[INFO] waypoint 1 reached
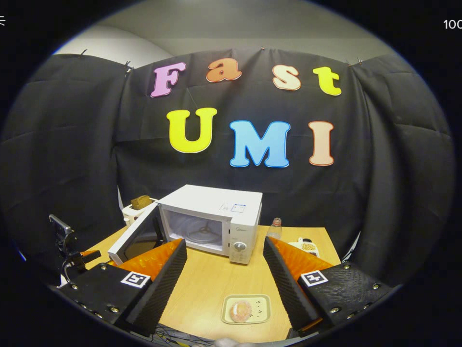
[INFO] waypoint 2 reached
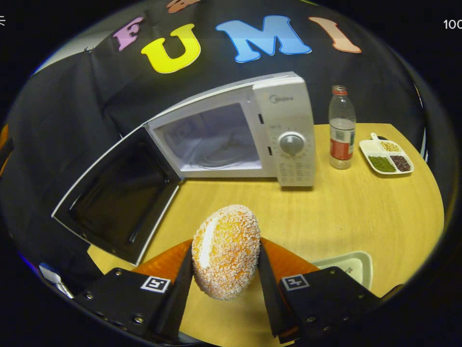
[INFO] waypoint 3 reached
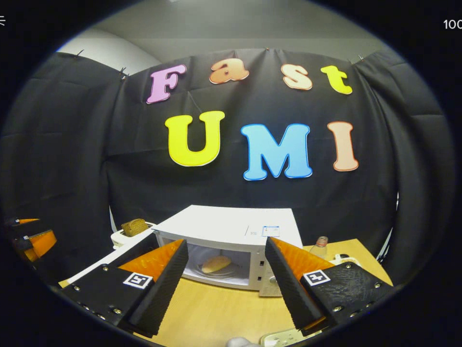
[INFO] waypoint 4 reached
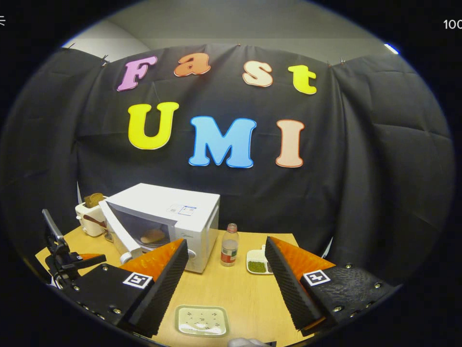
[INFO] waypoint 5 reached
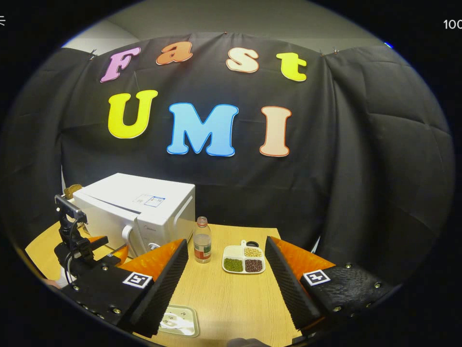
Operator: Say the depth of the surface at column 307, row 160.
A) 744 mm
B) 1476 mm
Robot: A)
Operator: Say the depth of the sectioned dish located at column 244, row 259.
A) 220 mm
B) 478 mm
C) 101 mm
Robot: B)
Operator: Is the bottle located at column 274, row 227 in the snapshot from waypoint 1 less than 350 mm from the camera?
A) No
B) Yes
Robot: A)
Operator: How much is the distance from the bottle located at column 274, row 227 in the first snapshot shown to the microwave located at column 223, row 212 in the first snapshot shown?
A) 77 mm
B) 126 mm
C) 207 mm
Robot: C)
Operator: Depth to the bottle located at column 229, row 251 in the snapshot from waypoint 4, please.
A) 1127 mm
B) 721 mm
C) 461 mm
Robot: C)
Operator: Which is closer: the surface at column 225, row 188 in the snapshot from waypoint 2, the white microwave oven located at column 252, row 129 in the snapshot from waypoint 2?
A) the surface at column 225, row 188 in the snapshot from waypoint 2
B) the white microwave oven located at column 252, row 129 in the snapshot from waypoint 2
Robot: B)
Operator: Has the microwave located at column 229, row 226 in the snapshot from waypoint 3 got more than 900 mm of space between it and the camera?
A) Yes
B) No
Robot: B)
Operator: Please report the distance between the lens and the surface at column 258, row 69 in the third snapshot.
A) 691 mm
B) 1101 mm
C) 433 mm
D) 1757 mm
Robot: A)
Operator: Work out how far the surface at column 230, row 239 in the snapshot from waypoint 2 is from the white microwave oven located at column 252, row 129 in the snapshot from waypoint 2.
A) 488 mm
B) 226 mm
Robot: B)
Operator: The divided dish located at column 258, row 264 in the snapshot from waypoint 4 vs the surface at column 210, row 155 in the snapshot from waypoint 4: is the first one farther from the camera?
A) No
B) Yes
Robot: A)
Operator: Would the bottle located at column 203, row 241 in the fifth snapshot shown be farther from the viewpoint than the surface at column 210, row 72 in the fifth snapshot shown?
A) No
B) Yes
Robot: A)
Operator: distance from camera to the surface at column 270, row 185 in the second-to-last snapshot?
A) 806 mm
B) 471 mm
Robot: A)
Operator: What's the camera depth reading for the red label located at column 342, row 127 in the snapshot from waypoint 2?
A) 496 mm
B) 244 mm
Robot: B)
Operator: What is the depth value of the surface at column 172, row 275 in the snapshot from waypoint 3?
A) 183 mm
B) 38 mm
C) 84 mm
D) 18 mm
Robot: C)
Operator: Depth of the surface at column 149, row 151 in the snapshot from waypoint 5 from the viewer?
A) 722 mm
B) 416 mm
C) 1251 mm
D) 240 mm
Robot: A)
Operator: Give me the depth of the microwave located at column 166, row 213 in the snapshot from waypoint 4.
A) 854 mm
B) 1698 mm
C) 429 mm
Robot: C)
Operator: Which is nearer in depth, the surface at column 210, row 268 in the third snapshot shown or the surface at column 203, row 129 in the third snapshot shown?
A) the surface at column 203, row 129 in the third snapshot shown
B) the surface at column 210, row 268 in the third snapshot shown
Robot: B)
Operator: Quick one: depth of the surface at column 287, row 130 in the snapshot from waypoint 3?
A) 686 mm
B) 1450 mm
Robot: A)
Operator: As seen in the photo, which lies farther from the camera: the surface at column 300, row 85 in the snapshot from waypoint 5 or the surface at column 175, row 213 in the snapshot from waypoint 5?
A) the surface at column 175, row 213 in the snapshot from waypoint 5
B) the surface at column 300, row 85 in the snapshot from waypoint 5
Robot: B)
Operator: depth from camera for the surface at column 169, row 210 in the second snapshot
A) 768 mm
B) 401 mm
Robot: B)
